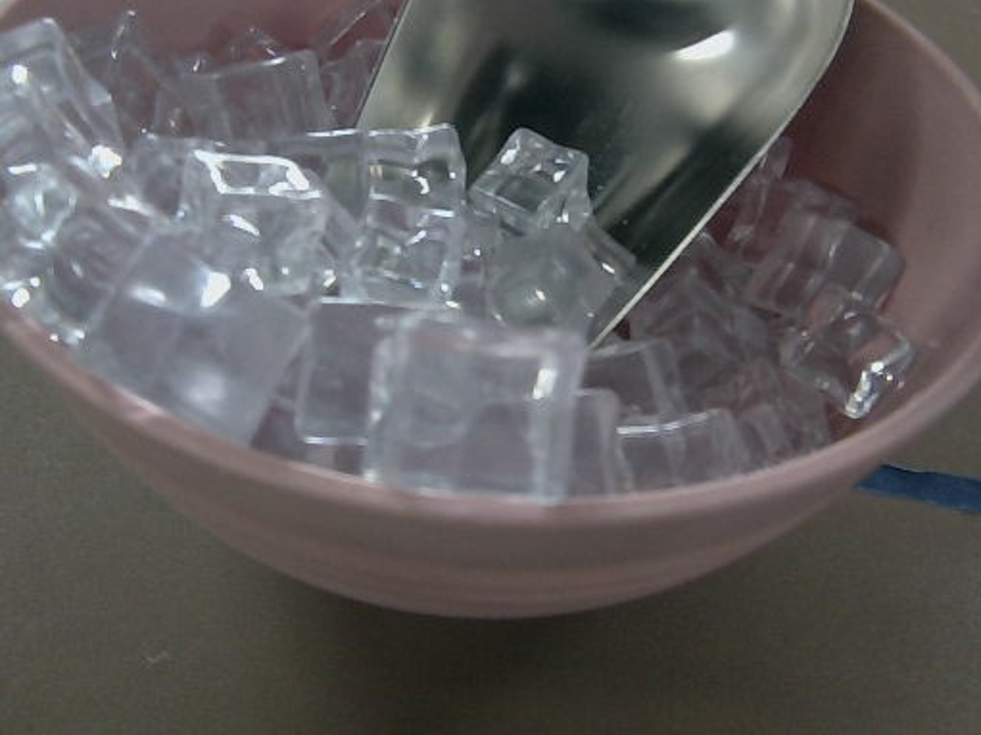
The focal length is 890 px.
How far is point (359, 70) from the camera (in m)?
0.235
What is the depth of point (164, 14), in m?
0.212
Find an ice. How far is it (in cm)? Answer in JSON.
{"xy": [473, 394], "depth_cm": 12.5}
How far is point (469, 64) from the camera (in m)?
0.216
